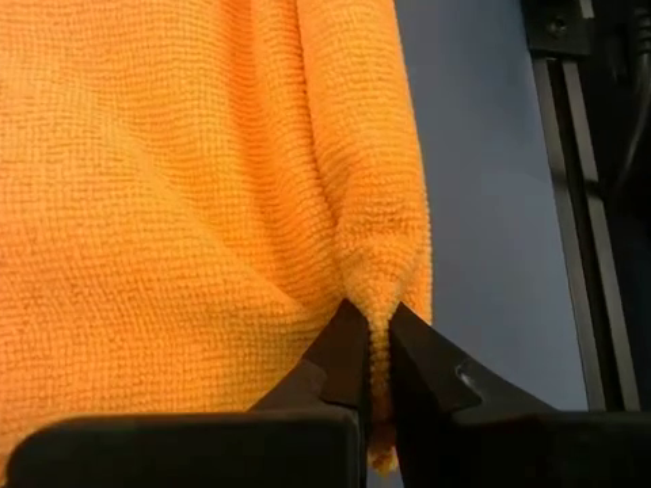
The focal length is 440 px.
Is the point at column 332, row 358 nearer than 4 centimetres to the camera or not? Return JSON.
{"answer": false}
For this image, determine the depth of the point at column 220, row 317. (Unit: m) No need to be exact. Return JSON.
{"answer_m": 0.11}
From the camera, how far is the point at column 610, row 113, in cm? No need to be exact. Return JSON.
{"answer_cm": 14}
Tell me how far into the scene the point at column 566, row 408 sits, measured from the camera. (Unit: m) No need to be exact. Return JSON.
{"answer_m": 0.12}
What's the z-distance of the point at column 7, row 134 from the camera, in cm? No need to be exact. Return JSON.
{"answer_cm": 10}
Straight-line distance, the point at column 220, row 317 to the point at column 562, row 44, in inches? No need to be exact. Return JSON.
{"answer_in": 6}
